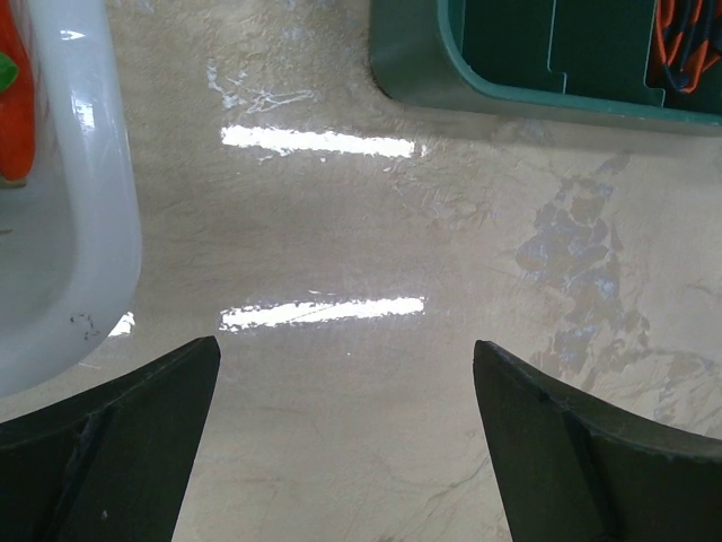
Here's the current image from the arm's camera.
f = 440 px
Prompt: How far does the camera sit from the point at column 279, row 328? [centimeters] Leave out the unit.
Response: 23.4

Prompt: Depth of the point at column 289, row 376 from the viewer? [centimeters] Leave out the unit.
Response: 24.1

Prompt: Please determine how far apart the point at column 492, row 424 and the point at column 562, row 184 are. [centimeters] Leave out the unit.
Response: 21.1

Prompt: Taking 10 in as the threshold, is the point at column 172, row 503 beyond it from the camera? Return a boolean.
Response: False

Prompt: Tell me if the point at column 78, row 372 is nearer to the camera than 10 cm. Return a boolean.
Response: False

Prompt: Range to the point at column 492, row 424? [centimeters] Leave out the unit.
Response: 12.5

